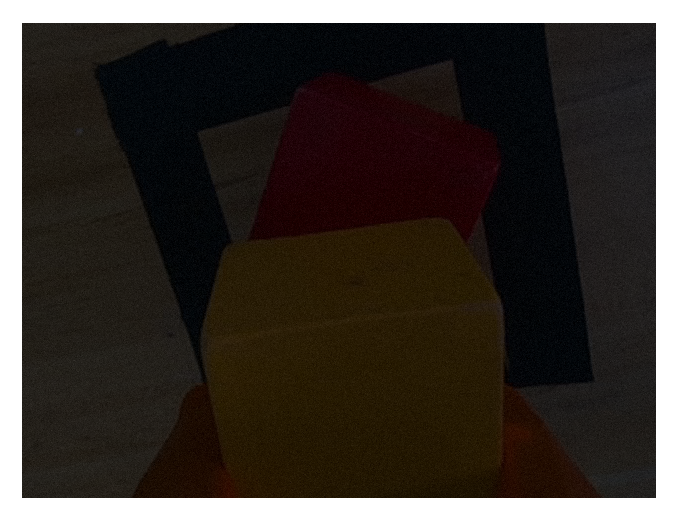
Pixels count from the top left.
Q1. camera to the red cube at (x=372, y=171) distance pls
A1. ~148 mm

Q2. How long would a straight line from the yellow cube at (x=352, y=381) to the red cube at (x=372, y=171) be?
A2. ~50 mm

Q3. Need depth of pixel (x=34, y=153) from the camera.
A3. ~202 mm

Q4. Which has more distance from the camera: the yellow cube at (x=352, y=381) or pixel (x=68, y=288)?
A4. pixel (x=68, y=288)

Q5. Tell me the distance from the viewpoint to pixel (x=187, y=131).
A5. ~194 mm

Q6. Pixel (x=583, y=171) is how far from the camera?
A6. ~181 mm

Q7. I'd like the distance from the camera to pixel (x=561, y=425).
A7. ~199 mm

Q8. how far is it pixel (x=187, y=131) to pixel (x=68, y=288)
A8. ~56 mm

